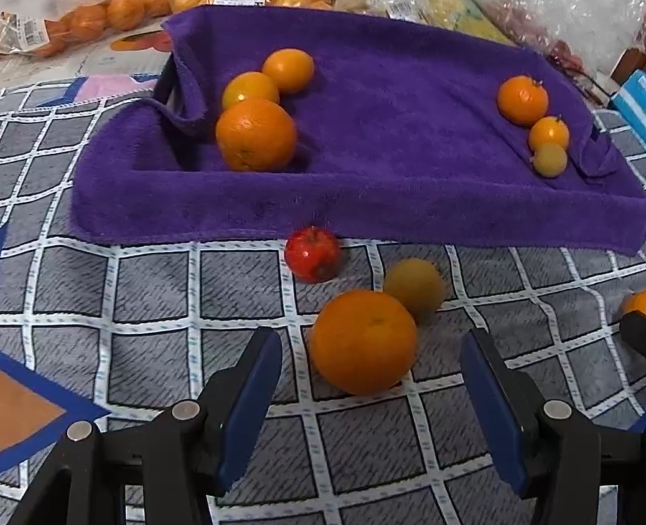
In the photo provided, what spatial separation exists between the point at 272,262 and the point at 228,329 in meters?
0.039

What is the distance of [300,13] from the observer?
26.4cm

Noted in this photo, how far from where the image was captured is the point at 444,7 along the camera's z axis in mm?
304

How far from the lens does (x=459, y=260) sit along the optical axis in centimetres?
18.9

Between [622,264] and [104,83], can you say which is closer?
[622,264]

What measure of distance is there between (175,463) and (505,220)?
18.4 centimetres

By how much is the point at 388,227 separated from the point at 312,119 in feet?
0.320

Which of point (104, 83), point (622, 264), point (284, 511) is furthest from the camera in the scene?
point (104, 83)

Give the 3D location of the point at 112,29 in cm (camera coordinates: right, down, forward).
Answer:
(-21.6, -22.0, 28.4)

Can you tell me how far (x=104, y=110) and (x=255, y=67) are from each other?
0.116 meters

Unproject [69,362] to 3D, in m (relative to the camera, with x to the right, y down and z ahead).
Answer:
(-0.106, 0.042, 0.130)

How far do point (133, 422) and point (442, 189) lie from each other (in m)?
0.164

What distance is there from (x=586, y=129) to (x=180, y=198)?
0.976ft

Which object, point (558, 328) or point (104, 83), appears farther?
point (104, 83)

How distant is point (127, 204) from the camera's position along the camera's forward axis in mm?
152

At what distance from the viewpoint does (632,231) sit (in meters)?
0.199

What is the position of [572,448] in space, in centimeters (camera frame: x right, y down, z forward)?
(4.8, 3.8, 5.7)

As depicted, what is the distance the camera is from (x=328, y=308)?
0.141m

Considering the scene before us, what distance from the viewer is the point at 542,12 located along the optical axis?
278mm

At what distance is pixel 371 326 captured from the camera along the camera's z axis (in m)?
0.133

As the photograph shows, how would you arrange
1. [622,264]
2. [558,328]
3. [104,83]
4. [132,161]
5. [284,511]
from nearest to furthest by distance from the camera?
1. [284,511]
2. [132,161]
3. [558,328]
4. [622,264]
5. [104,83]

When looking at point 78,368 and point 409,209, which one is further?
point 409,209

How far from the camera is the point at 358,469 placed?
0.127 metres
